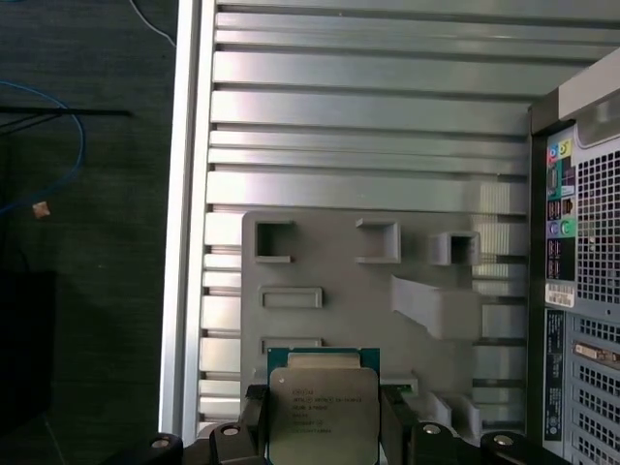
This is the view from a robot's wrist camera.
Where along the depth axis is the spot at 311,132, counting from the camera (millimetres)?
Around 372 millimetres.
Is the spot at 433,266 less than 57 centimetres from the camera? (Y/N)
Y.
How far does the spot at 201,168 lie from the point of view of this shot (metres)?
Around 0.369 metres.
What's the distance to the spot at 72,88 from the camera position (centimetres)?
Around 120.6 centimetres.
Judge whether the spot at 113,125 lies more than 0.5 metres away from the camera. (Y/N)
Y.
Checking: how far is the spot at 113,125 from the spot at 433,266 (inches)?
Around 46.6 inches.
